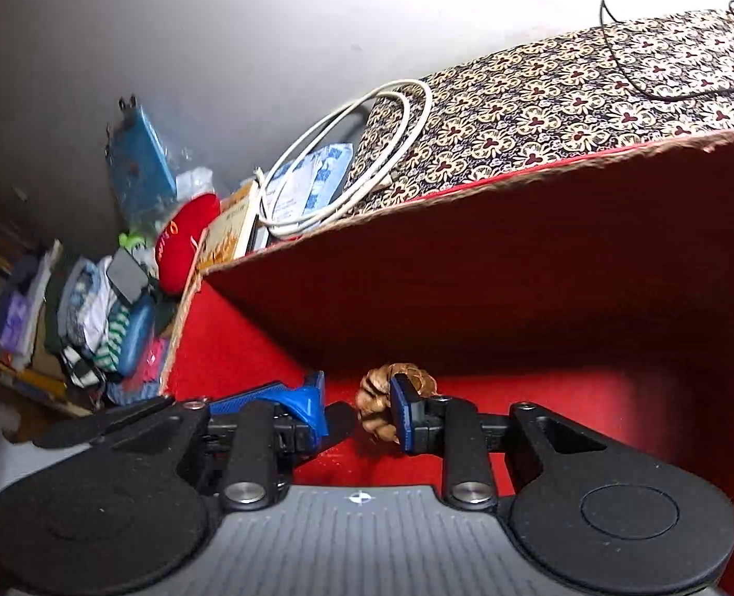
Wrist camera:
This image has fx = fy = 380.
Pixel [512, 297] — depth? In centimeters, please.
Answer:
approx. 17.8 centimeters
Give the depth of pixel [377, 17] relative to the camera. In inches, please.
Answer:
approx. 15.0 inches
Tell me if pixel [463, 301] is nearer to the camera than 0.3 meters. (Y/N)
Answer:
Y
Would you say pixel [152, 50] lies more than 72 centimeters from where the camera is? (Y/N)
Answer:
N
